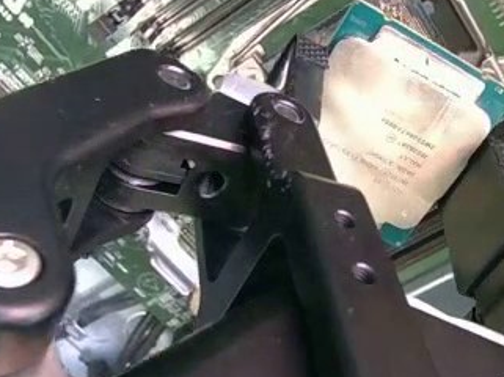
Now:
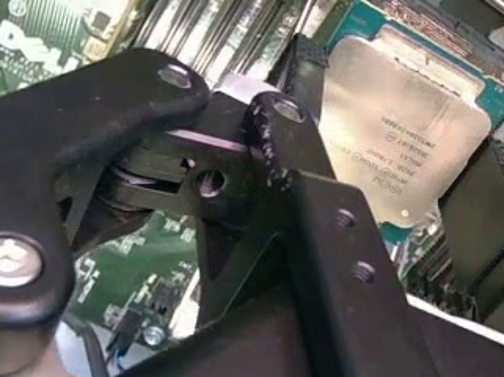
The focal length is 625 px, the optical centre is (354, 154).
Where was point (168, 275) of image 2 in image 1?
hidden
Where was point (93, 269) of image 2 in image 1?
hidden
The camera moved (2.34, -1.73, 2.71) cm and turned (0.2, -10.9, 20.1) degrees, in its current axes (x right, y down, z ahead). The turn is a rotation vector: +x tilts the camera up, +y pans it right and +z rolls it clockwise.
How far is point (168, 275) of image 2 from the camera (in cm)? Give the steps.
Same point in image 1: hidden, so can't triangulate
Estimated depth ≈ 23.1 cm
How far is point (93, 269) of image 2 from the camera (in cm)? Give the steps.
Same point in image 1: hidden, so can't triangulate
Estimated depth ≈ 22.9 cm
